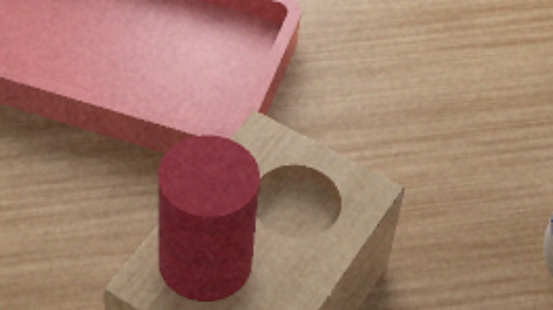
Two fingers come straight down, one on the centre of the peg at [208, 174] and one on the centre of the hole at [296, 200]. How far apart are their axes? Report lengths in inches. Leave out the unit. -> 1.7
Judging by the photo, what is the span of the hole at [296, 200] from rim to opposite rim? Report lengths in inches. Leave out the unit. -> 1.3
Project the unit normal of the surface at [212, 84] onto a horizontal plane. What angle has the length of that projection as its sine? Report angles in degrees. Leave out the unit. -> 0
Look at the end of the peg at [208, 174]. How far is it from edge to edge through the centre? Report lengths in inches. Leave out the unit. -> 1.3
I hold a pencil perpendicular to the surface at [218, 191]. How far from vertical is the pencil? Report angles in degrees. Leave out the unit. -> 0
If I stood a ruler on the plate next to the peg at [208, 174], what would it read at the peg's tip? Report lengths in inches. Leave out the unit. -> 2.0
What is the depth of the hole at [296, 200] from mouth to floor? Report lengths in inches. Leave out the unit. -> 0.3
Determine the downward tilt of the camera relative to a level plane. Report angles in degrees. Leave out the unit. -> 52
